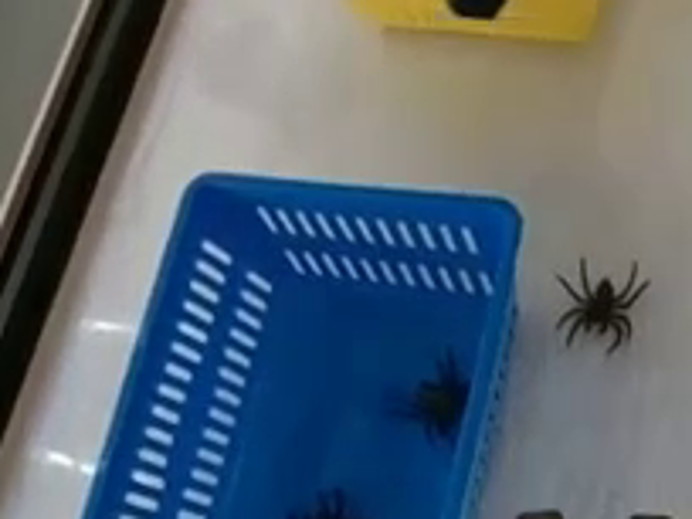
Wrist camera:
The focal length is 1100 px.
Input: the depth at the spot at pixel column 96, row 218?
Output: 453 millimetres, roughly.
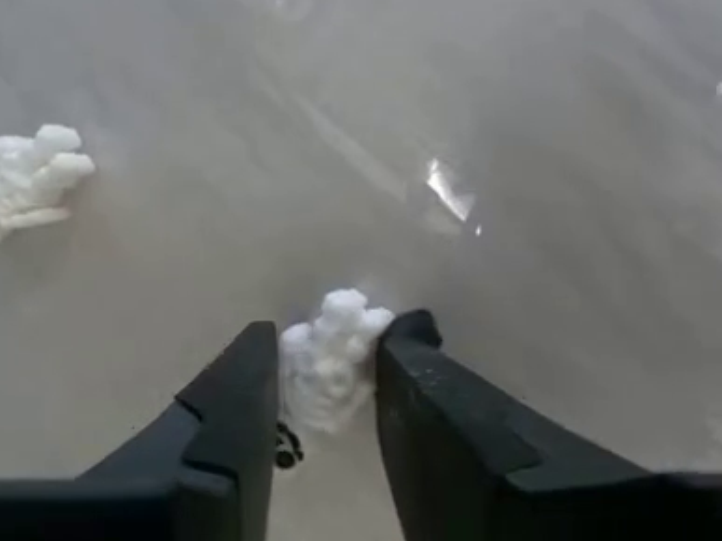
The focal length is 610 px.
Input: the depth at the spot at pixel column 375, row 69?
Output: 91 millimetres, roughly.
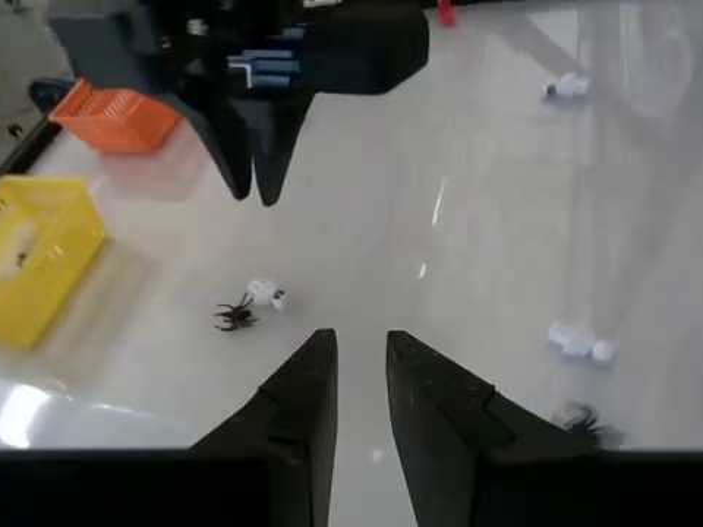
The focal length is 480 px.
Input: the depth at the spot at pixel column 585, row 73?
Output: 414 millimetres, roughly.
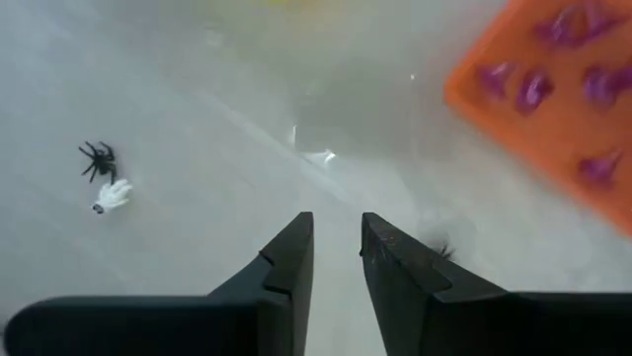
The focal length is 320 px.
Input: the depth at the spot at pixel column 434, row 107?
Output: 192 millimetres, roughly.
